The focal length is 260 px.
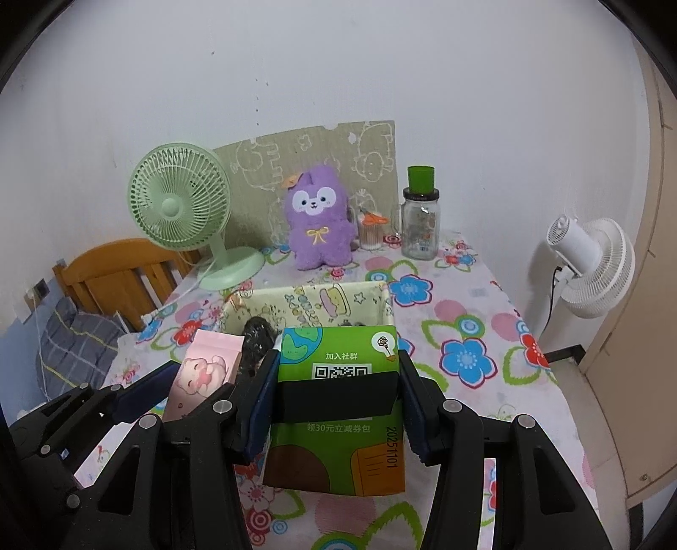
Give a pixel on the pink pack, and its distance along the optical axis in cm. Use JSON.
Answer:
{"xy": [203, 372], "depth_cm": 13.2}

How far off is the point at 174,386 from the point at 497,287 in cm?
49.0

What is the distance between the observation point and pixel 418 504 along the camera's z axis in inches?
6.85

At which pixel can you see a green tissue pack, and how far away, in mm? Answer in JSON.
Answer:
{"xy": [339, 406], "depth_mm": 91}

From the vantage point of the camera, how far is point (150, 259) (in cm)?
65.9

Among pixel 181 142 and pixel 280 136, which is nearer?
pixel 181 142

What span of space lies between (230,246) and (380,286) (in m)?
0.520

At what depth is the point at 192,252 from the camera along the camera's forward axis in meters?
0.653

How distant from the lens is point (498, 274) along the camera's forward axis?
2.235 ft

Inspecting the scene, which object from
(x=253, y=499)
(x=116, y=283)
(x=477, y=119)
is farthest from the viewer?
(x=116, y=283)

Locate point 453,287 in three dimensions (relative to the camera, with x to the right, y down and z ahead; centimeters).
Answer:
(20.8, -0.5, 43.2)

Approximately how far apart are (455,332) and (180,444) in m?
0.362

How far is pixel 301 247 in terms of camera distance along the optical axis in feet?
1.700

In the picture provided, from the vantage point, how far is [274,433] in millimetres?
89

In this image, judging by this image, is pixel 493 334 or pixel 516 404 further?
pixel 493 334

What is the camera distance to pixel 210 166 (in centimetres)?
37.0

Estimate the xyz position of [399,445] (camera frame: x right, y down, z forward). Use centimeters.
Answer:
(2.2, 5.6, 7.9)

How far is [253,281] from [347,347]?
469mm

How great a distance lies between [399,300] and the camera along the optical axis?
42.5 cm
